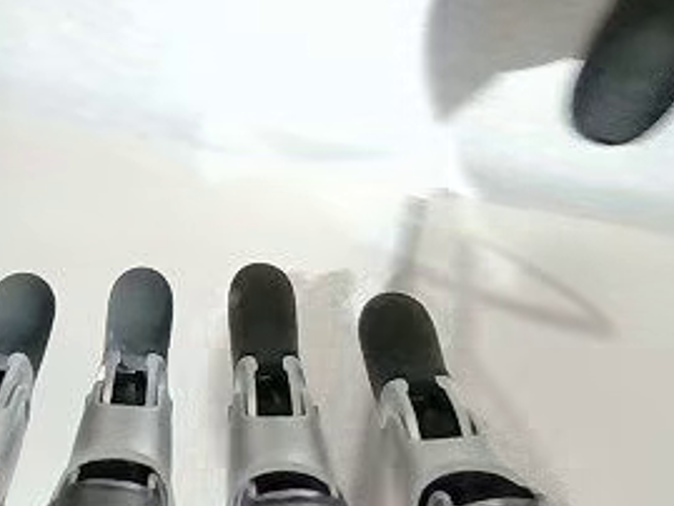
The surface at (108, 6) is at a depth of 0.52 m.
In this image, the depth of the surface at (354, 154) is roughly 0.55 m.
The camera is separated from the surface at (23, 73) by 0.54 m.
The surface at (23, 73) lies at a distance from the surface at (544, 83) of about 0.36 m.
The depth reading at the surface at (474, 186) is 0.55 m.
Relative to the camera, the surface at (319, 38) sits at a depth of 0.52 m.
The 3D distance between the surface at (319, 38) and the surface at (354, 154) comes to 0.08 m.
